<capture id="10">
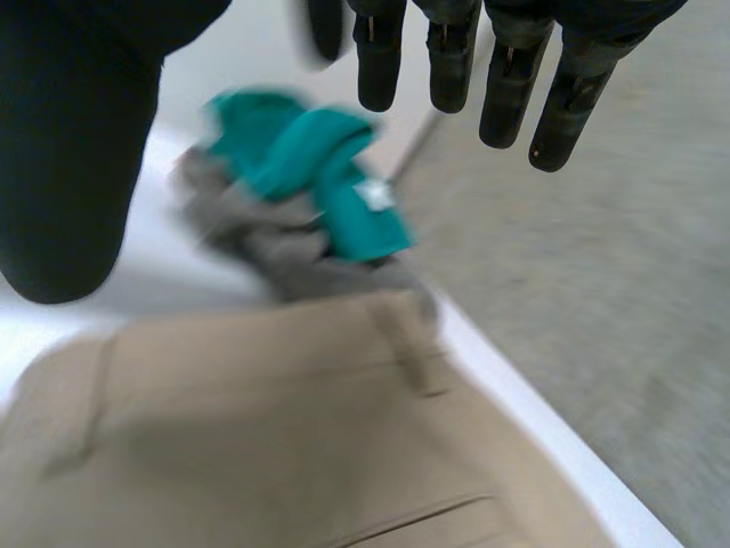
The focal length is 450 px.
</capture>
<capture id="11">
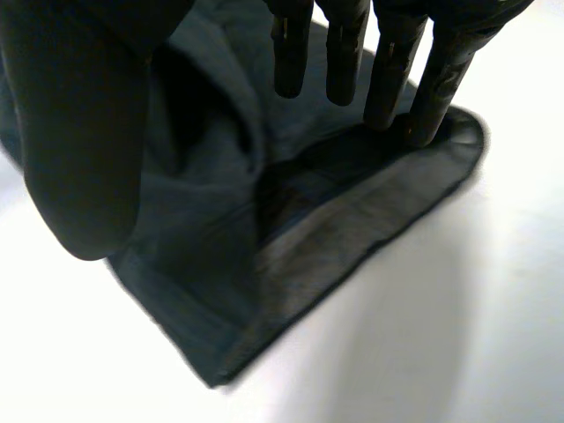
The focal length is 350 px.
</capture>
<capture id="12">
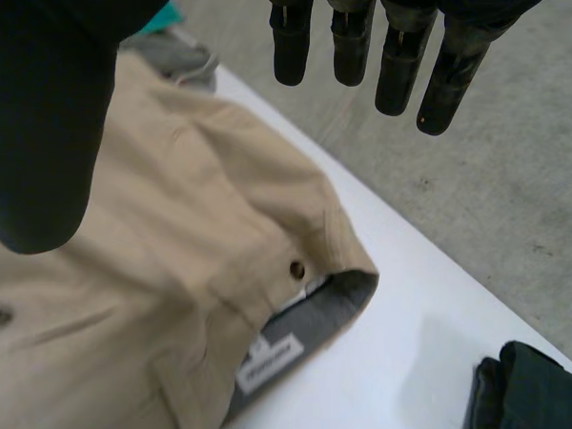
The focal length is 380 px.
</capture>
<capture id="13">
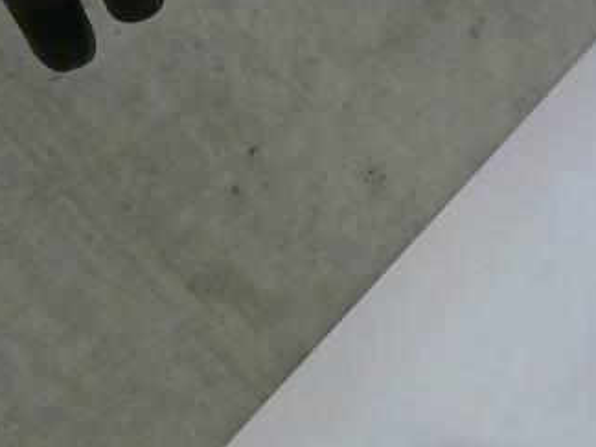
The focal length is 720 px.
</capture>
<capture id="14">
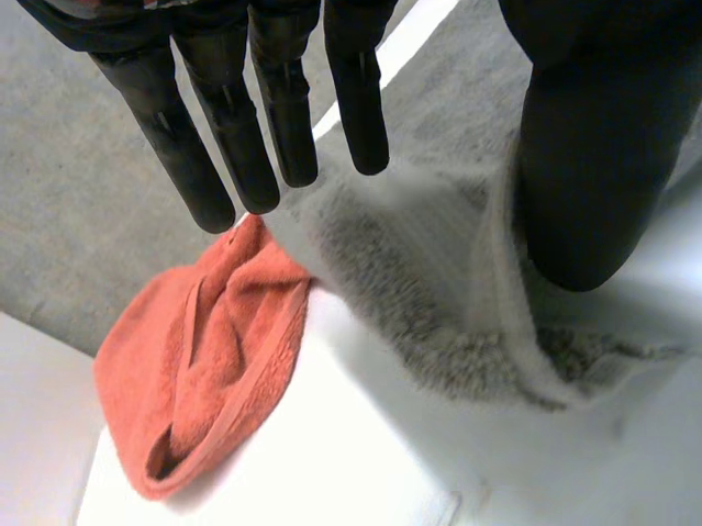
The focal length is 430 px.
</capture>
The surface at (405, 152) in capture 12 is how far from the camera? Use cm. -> Around 68.7cm
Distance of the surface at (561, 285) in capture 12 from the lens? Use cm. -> Around 60.4cm
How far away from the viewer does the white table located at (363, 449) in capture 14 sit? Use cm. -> Around 16.5cm
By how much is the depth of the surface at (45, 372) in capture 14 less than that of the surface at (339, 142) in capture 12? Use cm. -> 22.9cm
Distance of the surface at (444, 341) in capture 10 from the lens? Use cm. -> Around 58.7cm
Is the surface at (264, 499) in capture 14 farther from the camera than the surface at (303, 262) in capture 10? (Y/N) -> N
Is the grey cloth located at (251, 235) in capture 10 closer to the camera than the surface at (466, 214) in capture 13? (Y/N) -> Y
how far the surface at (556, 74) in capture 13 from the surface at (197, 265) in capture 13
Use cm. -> Around 45.6cm
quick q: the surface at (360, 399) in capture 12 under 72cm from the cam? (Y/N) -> Y
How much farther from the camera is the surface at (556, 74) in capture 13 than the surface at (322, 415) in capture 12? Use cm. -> 51.0cm
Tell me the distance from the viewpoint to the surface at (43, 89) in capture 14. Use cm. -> Around 52.9cm
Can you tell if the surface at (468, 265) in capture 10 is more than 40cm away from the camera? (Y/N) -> Y
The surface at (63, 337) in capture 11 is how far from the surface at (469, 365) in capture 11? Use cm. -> Around 19.0cm
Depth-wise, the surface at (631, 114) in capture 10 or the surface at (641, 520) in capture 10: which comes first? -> The surface at (641, 520) in capture 10
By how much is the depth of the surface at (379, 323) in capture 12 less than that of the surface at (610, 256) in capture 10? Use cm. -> 20.1cm
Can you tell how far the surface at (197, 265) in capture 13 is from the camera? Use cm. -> Around 62.6cm
